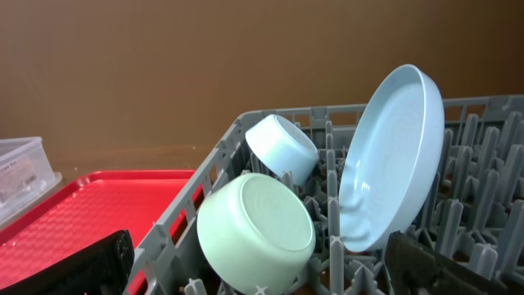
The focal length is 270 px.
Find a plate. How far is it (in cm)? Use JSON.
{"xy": [393, 160], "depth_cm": 28.9}
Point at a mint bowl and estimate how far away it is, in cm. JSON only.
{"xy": [255, 223], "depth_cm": 22.0}
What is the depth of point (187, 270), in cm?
28.1
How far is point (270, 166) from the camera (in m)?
0.356
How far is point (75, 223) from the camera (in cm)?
43.1
